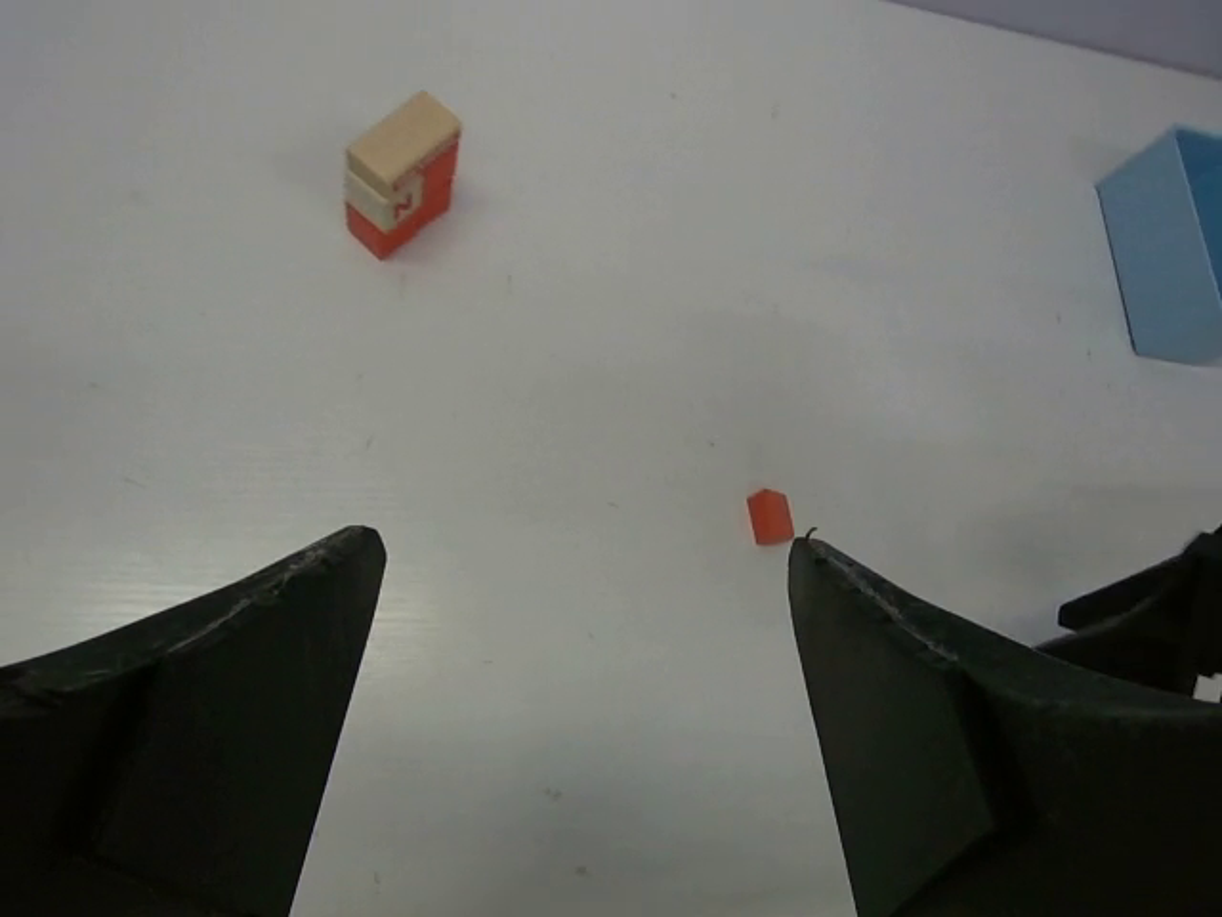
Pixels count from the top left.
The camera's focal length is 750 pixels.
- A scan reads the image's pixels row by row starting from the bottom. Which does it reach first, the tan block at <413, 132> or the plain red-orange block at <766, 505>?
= the plain red-orange block
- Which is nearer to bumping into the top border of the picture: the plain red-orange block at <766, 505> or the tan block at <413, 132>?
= the tan block
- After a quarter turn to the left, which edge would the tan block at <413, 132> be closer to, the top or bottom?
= bottom
